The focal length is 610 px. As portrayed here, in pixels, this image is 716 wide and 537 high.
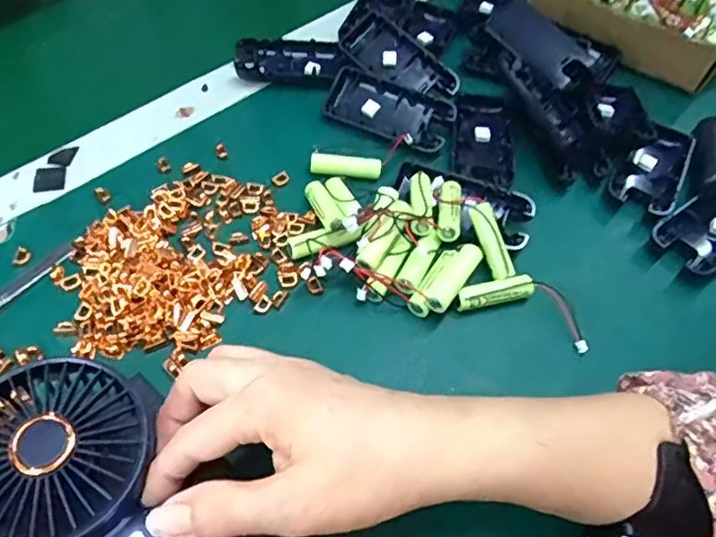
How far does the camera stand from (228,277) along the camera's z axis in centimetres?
38.2

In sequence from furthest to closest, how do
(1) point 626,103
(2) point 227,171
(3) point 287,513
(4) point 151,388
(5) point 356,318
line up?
(1) point 626,103 → (2) point 227,171 → (5) point 356,318 → (4) point 151,388 → (3) point 287,513

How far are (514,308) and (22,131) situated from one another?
1009 millimetres

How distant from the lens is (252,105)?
0.479 m

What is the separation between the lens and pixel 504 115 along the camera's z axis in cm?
47.8

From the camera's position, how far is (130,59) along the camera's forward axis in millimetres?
1116

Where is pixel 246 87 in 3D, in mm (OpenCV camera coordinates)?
(-90, -145, 488)

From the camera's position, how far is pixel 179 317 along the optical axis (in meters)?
0.360

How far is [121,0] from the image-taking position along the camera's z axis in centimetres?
106.1

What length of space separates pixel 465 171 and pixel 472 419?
0.754ft

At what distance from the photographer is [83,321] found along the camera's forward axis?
0.355m

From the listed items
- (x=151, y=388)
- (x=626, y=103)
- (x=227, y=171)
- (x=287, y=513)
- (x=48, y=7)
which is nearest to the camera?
(x=287, y=513)

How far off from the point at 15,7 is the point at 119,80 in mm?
205

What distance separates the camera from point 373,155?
0.459m

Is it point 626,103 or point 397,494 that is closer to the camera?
point 397,494

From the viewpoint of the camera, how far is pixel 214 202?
16.50 inches

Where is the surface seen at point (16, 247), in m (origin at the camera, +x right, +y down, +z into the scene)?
(-0.219, -0.014, 0.382)

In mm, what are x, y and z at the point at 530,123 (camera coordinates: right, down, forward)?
(126, -107, 460)

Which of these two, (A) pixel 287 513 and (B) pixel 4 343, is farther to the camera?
(B) pixel 4 343

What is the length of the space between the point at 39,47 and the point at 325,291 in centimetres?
91.4

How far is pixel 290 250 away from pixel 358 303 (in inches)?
2.23

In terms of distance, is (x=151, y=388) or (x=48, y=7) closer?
(x=151, y=388)

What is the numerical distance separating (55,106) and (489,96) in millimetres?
898
